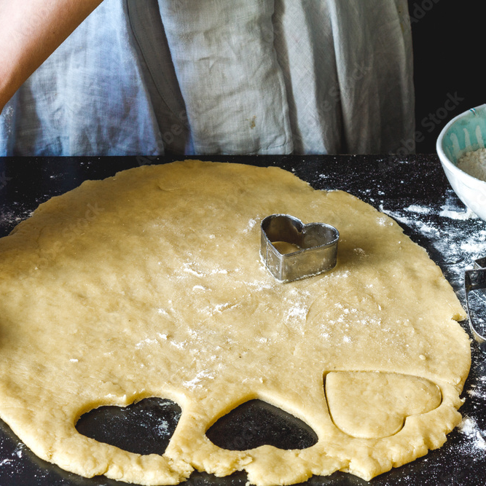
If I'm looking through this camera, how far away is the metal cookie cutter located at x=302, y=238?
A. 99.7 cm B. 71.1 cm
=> B
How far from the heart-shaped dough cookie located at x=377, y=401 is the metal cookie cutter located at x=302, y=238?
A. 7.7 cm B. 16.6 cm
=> B
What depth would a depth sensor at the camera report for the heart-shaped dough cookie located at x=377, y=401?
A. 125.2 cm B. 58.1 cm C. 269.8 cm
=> B
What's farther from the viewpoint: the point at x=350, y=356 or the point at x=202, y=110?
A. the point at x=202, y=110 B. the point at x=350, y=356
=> A
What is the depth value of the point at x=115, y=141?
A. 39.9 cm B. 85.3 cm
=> B
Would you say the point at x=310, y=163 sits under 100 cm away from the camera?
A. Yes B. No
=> A
